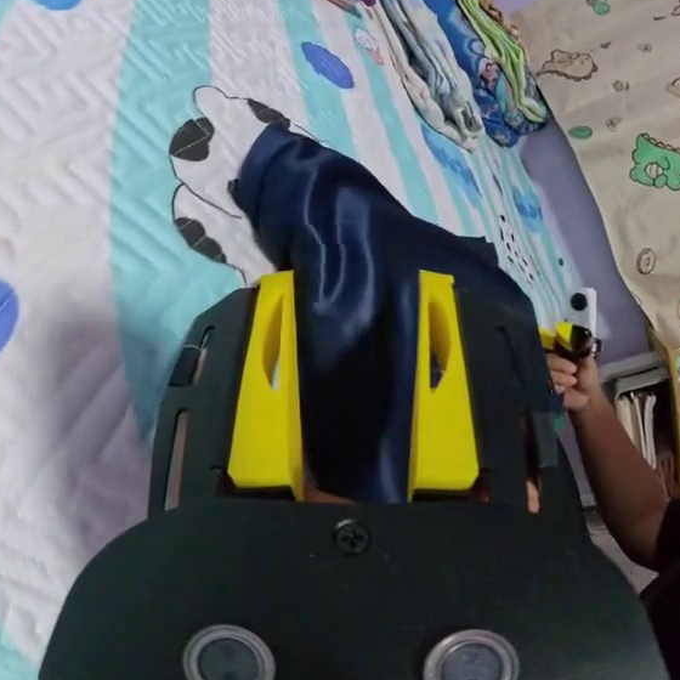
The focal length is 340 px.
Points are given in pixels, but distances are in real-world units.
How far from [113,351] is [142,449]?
55 mm

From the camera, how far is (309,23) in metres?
0.362

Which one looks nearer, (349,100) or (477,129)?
(349,100)

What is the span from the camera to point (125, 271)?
0.592 ft

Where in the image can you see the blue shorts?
(346,251)

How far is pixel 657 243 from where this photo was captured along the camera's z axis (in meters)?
0.972

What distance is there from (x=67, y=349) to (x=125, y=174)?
11.8 centimetres

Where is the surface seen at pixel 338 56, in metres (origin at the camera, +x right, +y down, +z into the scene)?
(-0.009, -0.417, 0.397)

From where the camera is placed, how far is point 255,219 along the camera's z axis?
0.245m

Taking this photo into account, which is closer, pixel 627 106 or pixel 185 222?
pixel 185 222

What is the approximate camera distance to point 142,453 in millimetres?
169

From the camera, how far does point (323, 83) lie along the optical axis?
1.172ft

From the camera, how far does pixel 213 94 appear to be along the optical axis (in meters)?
0.239

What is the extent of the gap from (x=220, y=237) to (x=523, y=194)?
4.675ft

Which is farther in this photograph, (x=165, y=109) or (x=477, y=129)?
(x=477, y=129)

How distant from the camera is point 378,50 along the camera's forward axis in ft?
1.653

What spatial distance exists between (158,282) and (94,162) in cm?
9.2

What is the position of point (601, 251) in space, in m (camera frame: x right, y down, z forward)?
(1.155, -0.342, 1.206)
